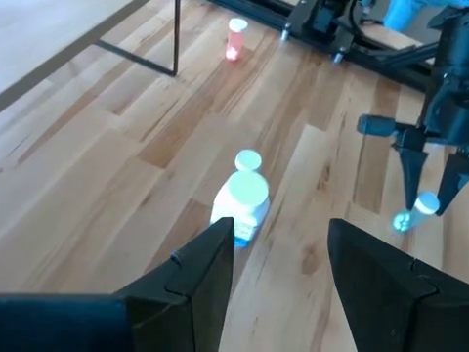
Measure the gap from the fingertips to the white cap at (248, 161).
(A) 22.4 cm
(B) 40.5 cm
(A) 22.4 cm
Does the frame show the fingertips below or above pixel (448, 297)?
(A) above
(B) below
(A) above
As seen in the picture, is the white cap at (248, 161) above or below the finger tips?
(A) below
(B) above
(B) above
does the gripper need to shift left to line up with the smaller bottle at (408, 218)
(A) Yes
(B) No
(B) No
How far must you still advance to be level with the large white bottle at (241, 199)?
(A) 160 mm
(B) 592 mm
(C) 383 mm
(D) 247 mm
(A) 160 mm
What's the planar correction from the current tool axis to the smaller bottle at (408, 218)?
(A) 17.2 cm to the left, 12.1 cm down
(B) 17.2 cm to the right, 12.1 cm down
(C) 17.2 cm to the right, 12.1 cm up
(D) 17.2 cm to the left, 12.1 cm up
(B) 17.2 cm to the right, 12.1 cm down
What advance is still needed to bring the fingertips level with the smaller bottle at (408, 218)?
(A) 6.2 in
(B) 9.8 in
(B) 9.8 in
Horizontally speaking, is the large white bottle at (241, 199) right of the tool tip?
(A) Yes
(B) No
(B) No
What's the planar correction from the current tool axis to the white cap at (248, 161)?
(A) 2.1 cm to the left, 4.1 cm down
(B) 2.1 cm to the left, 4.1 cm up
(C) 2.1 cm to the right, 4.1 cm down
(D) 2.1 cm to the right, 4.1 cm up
(A) 2.1 cm to the left, 4.1 cm down
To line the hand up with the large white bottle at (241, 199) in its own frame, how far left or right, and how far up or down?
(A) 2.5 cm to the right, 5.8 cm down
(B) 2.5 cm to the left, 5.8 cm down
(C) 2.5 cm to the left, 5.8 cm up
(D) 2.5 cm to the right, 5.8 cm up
(B) 2.5 cm to the left, 5.8 cm down
